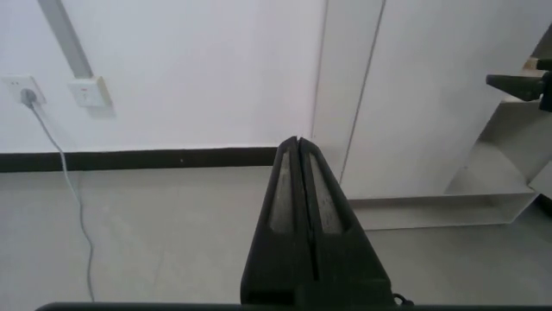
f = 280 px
Operator: Where along the depth axis is the surface at [381, 37], counting from the camera? Reply in plain English.
Robot: Looks like 0.304m.
Operator: The surface at [536, 130] — depth? Reply in plain English.
Robot: About 0.508m.
Operator: I want to know how far the surface at [134, 32] is from the camera. Reply in plain English.
Robot: That's 0.477m.
Operator: I want to know how far the surface at [261, 44] is from the camera. Reply in plain English.
Robot: 0.506m or so.
Operator: How far is the surface at [505, 288] from where the picture was taken? Reply in plain English.
Robot: 0.510m or so.
